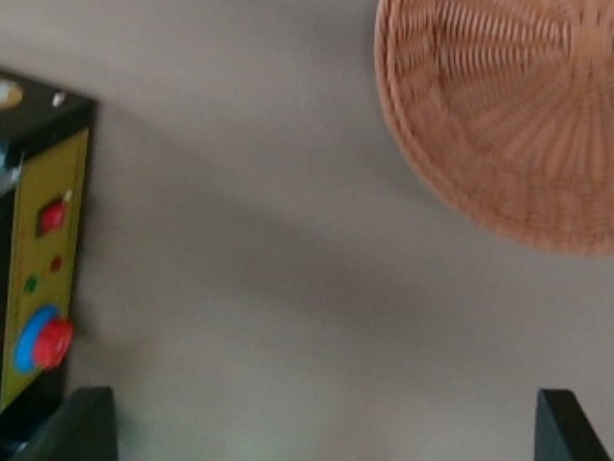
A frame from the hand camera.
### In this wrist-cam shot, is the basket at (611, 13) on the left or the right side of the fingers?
Right

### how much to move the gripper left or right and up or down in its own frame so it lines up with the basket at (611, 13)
6.8 inches to the right, 4.1 inches up

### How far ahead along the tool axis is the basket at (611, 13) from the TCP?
14.0 inches

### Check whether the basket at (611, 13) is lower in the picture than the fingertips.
No

